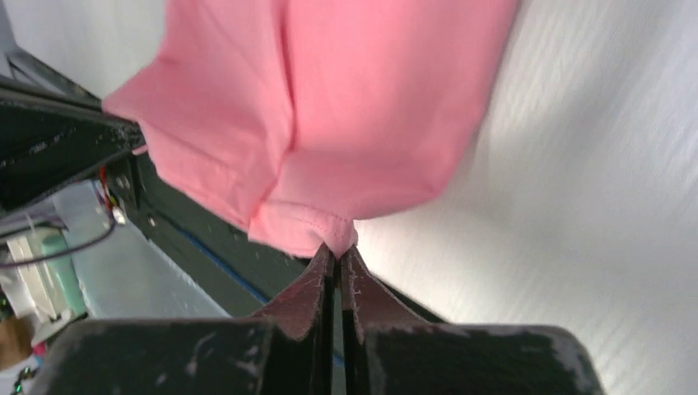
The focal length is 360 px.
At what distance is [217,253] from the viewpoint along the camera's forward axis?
321 millimetres

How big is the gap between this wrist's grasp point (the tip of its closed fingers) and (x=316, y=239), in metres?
0.012

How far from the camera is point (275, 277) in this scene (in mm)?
275

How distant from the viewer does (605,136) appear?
11.8 cm

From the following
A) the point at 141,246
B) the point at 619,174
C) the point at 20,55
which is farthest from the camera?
the point at 20,55

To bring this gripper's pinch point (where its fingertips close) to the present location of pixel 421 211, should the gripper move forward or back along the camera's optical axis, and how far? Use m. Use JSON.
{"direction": "forward", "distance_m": 0.024}

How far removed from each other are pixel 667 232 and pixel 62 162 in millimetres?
276

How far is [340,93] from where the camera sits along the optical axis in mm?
176

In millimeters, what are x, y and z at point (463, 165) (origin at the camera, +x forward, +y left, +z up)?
(152, -49, 15)

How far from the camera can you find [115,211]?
45.1 cm

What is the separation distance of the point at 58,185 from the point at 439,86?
209 mm

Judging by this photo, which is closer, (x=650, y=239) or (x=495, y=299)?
(x=650, y=239)

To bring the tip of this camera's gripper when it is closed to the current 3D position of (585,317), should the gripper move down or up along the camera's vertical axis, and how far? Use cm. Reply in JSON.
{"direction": "down", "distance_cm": 2.7}

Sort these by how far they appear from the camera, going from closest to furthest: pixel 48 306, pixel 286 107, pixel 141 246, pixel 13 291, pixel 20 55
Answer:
pixel 286 107 < pixel 141 246 < pixel 20 55 < pixel 48 306 < pixel 13 291

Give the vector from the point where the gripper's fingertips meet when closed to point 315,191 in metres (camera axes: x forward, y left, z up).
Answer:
(0.020, 0.012, 0.025)

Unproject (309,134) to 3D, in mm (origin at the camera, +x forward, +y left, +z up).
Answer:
(196, 22, 36)

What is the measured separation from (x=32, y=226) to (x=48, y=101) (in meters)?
0.648

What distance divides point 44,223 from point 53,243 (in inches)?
1.90

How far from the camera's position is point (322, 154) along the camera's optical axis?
0.622 feet

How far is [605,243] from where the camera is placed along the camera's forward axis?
0.422 ft

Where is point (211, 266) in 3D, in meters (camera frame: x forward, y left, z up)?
(0.328, 0.127, -0.061)

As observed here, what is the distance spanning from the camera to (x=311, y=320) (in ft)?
0.235

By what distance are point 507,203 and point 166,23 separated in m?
0.228

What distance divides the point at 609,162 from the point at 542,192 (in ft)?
0.078

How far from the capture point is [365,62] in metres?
0.162

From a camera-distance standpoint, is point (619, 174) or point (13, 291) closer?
point (619, 174)

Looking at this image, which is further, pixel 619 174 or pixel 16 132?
pixel 16 132
